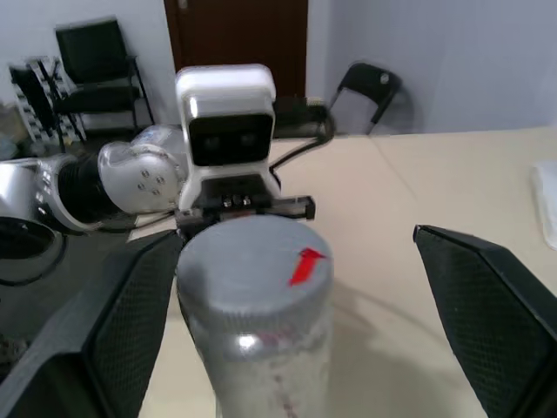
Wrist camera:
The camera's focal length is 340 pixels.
How much farther point (247, 168) is than point (131, 395) from the camera: 12 cm.
Along the camera's viewing axis, point (459, 282) is 8 cm out.
Between point (459, 282) and point (131, 395), the distance is 8 cm.
Point (198, 172) and point (522, 313) are 15 cm apart.
